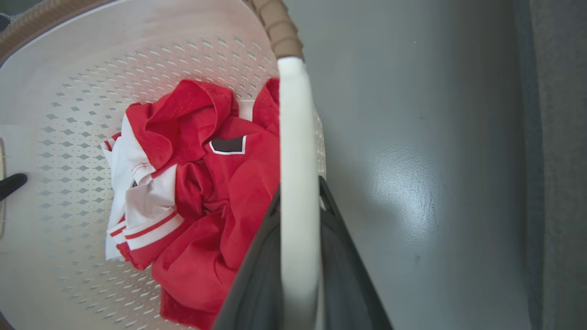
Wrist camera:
**Looking at this photo, what's the depth of the spot at (x=48, y=77)?**
About 177 millimeters

**Looking at this photo, what's the depth of the spot at (x=46, y=107)?**
About 193 millimeters

**Looking at this photo, what's the depth of the spot at (x=436, y=118)?**
About 204 millimeters

**Looking at this photo, what's the depth of the spot at (x=151, y=223)?**
About 187 millimeters

**Looking at this photo, what's the depth of the spot at (x=197, y=303)?**
About 168 millimeters

**Looking at this photo, what's the depth of the spot at (x=160, y=158)?**
About 215 millimeters

**Tell me the distance from the viewpoint to the spot at (x=51, y=181).**
About 210 millimeters

**Please estimate how far the spot at (x=197, y=303) lies from the spot at (x=46, y=107).**
About 222 millimeters

